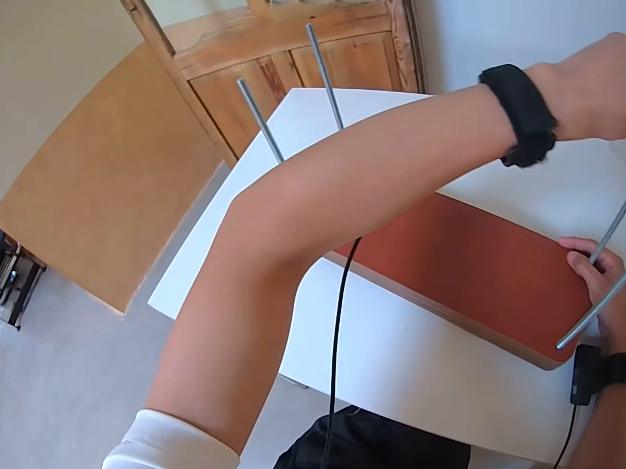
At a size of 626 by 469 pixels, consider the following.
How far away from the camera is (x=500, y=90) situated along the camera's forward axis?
0.568 ft

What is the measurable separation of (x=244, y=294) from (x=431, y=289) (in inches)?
10.96

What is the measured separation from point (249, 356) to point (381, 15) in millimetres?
1016

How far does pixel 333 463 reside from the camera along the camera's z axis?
19.93 inches

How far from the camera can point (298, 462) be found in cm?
52.4

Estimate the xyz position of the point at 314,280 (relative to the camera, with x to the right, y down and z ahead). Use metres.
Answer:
(0.002, 0.061, 0.471)

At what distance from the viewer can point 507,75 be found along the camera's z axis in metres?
0.171

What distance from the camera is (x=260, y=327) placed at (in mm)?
196

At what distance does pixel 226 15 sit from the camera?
121.3cm

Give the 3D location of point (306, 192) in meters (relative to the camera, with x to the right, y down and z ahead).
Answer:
(-0.004, -0.025, 0.212)

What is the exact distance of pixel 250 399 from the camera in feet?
0.619

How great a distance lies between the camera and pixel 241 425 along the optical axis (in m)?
0.182

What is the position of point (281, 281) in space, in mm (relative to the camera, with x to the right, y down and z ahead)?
(-19, 29, 215)

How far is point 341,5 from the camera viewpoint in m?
0.873
